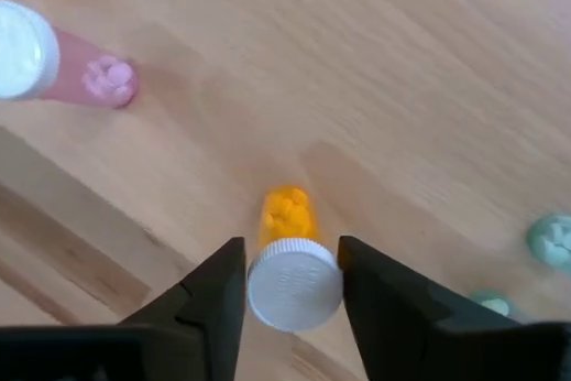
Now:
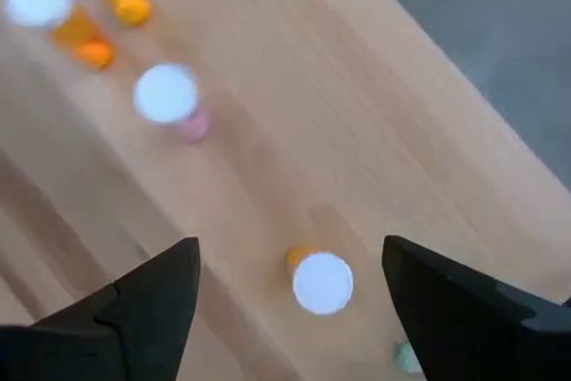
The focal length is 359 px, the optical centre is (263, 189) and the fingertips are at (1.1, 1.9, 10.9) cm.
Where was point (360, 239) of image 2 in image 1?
[375, 177]
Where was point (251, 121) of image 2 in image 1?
[192, 56]
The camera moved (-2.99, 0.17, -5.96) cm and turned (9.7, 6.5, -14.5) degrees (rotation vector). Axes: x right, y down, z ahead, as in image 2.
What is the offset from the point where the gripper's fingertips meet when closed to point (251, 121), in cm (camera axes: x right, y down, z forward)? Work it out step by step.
Match in image 1: (192, 56)
Lens distortion: small
Without the rotation = (192, 56) rotated by (-9.7, -6.5, 14.5) degrees = (181, 101)
Shift in x = 181 − 251 = -70 px
Pixels from centre = 181 − 263 = -82 px
Depth = (focal length × move right − pixels from centre × move ahead) ÷ shift = (359 × (-2.99) − (-82) × (-5.96)) ÷ (-70) = (-1073.41 − 488.72) ÷ (-70) = -1562.13 ÷ (-70) = 22.3 cm
Right of the camera = (x − centre x) × depth ÷ focal length = (251 − 263) × 22.3 ÷ 359 = -0.7 cm
Down from the camera = (y − centre y) × depth ÷ focal length = (121 − 189) × 22.3 ÷ 359 = -4.2 cm
Offset = (right, down, depth) − fingertips = (-0.7, -4.2, 22.3) − (1.1, 1.9, 10.9) = (-1.8, -6.1, 11.4) cm
Between the fingers? no
